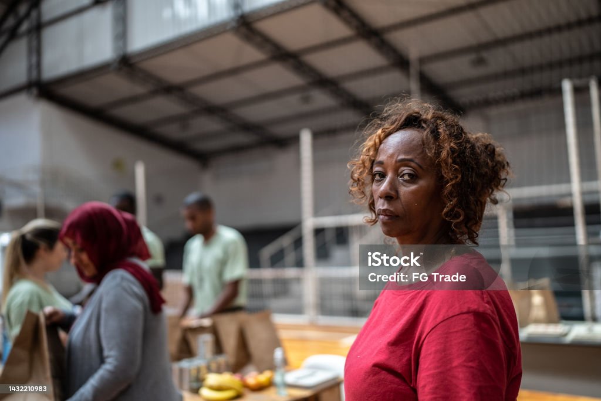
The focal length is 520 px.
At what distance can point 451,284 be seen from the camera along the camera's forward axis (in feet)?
2.59

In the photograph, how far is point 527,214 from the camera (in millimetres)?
10570

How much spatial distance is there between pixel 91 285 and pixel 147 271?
0.72 m

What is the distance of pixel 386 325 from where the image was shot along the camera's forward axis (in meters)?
0.87

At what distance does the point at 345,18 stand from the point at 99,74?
5567 mm

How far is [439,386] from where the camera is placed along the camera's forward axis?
0.73 metres

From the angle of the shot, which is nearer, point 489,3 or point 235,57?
point 489,3

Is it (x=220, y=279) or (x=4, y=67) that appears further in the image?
(x=4, y=67)

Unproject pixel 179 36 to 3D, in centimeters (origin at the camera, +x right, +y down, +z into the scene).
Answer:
(-229, -310, 986)

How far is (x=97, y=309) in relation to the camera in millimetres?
1516

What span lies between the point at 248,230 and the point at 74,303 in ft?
38.7

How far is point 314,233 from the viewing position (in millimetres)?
13766

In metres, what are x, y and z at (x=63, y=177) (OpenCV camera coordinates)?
(-5.66, -0.54, 12.43)

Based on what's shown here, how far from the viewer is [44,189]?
38.6ft

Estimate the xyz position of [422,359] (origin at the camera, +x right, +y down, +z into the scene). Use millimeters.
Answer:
(179, 234, 767)

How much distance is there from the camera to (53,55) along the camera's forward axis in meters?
11.8

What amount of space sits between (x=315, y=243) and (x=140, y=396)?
11600 millimetres

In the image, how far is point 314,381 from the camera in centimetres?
205

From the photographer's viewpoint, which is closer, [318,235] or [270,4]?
[270,4]

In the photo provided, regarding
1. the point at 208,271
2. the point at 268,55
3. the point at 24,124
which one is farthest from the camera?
the point at 24,124

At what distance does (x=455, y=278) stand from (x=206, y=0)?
9.78 m

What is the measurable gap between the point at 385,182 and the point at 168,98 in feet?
39.9

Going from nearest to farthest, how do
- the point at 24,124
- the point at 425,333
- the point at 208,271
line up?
the point at 425,333 → the point at 208,271 → the point at 24,124
